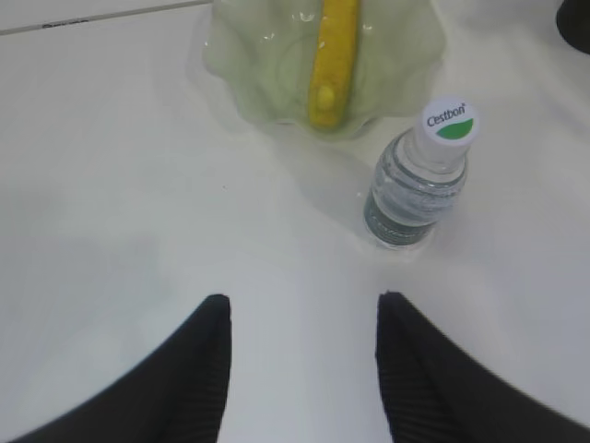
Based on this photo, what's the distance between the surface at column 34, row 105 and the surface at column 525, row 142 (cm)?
48.4cm.
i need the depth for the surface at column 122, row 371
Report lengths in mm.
372mm.
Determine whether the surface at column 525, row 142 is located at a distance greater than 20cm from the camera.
Yes.
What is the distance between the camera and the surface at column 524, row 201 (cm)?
40.7cm.
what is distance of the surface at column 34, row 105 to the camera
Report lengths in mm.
467mm.
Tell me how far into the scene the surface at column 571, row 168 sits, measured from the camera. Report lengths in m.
0.416m.
